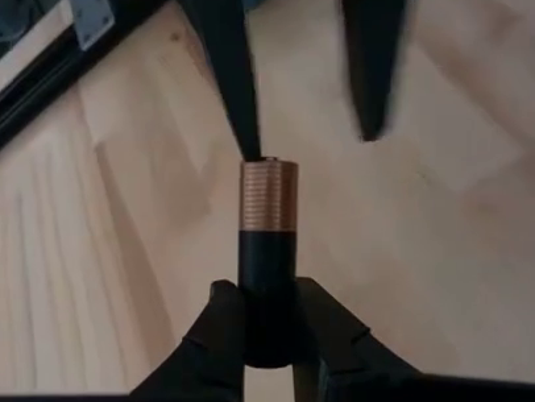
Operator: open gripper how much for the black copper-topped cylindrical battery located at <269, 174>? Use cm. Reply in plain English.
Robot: The black copper-topped cylindrical battery located at <269, 174> has a width of 1.3cm.
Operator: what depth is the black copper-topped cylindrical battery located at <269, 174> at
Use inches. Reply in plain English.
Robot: The distance from the camera to the black copper-topped cylindrical battery located at <269, 174> is 4.0in.
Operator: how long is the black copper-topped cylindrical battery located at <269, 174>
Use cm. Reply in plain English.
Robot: Based on the photo, the length of the black copper-topped cylindrical battery located at <269, 174> is estimated at 4.7cm.
